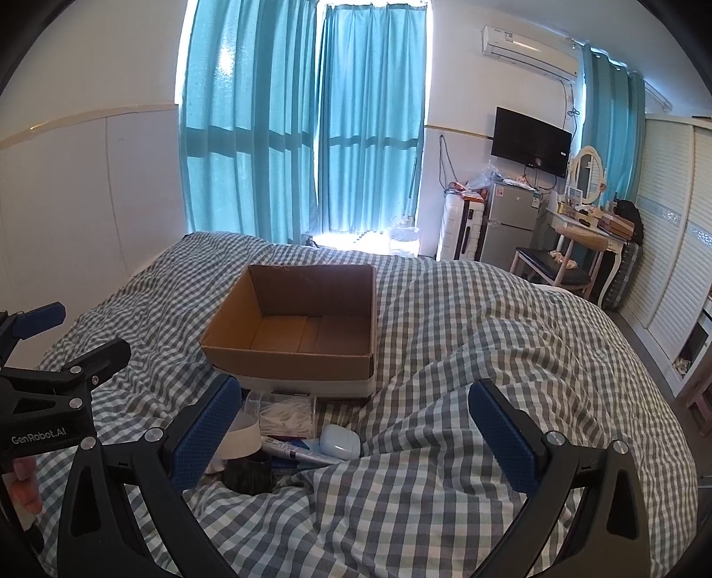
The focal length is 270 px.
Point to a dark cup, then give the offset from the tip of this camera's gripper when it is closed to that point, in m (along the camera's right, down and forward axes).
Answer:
(248, 476), offset (-0.109, 0.143, 0.090)

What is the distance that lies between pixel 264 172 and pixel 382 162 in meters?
1.16

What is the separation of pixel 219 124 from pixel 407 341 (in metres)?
1.32

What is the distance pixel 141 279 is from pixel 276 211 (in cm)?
128.9

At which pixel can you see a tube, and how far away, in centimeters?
(289, 451), 27.1 centimeters

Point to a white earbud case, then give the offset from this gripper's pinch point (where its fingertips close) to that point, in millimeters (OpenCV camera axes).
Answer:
(341, 440), offset (-18, 128, 159)

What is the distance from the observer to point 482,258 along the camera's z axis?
6.380ft

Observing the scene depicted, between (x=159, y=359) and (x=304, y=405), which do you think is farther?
(x=159, y=359)

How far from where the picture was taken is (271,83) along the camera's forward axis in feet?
4.08

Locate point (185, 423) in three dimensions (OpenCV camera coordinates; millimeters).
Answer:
(-53, 39, 67)

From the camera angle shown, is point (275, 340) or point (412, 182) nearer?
point (275, 340)

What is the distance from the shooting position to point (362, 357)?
0.29 meters

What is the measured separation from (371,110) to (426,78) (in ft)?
1.93

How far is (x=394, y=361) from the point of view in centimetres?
41.7

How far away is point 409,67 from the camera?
1.70 meters

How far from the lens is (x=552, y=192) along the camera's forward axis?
175.8 centimetres

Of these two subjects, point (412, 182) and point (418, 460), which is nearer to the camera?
point (418, 460)

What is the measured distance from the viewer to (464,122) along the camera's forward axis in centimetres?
179.1

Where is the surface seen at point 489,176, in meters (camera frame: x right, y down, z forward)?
(1.018, -0.933, 1.767)

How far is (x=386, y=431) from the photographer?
0.28m

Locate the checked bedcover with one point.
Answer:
(444, 356)
